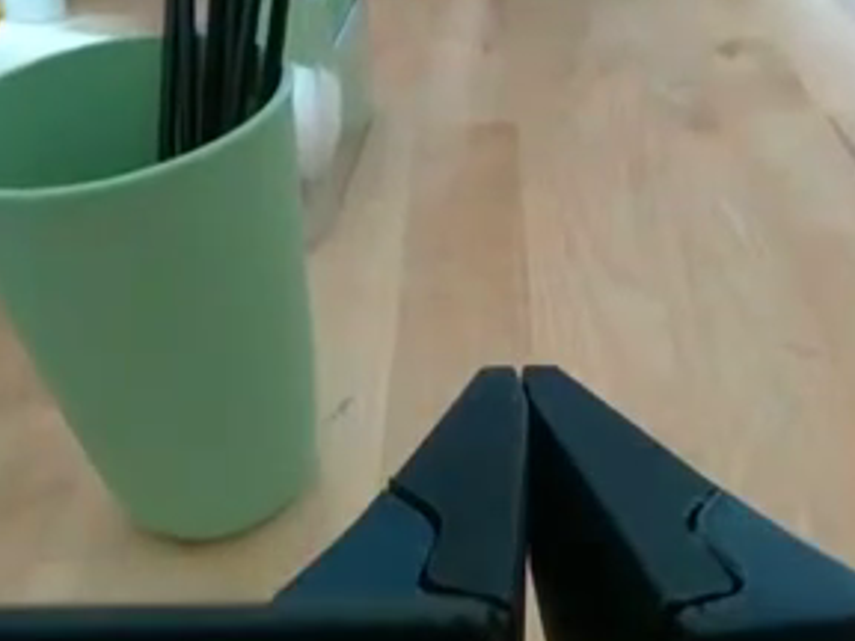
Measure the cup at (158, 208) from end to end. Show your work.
Actual size ≈ 13.8 cm
Edges: (67, 52), (314, 471)
Size in the image = sqrt((314 - 67)^2 + (471 - 52)^2) = 486 px
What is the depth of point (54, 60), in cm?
25.7
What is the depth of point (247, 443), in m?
0.26
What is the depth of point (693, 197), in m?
0.39
